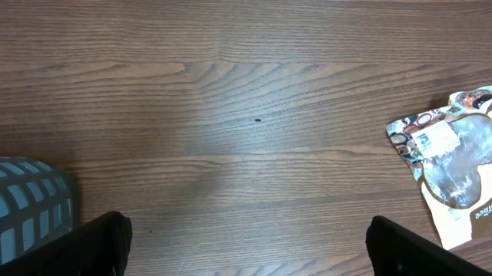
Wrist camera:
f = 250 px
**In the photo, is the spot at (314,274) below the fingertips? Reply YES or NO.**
YES

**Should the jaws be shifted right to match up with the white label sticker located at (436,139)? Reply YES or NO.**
YES

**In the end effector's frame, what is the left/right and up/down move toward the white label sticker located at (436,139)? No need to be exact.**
right by 27 centimeters, down by 8 centimeters

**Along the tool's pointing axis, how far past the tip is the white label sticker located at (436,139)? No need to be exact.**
around 25 centimeters

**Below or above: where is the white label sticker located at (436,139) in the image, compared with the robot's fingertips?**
above

